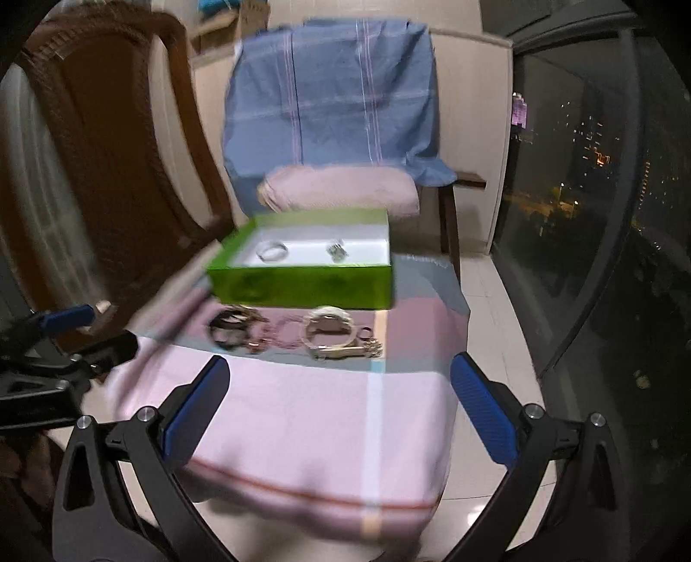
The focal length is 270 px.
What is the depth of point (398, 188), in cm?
60.2
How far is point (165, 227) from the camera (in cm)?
34.9
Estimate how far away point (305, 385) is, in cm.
27.9
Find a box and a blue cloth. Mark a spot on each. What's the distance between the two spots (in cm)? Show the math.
Box: pixel (308, 279), depth: about 35.5 cm
Blue cloth: pixel (320, 92), depth: about 92.1 cm
Gap in the image plane: about 79.7 cm
Depth gap = 92.1 - 35.5 = 56.6 cm
Total distance = sqrt(gap in the image plane^2 + depth gap^2) = sqrt(79.7^2 + 56.6^2) = 97.8 cm
